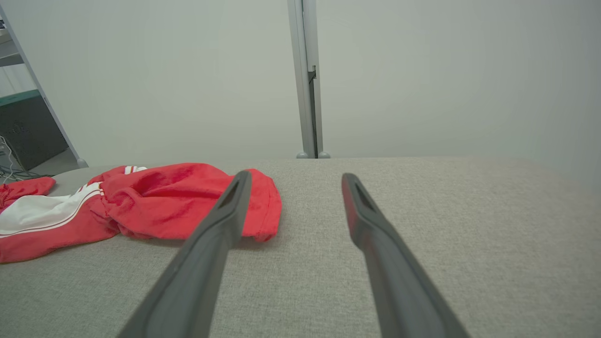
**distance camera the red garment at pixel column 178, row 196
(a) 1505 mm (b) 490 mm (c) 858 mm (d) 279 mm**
(d)

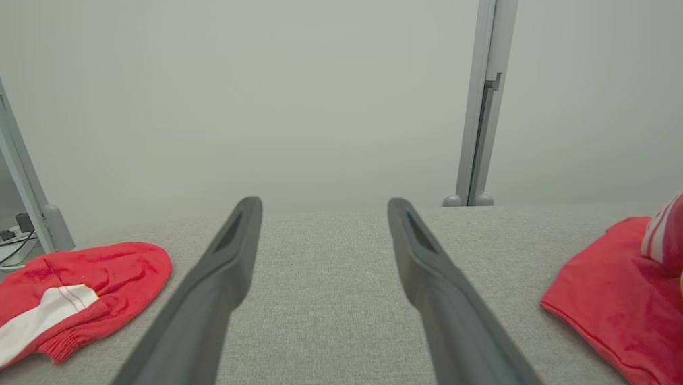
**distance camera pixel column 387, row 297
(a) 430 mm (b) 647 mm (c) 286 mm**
(c)

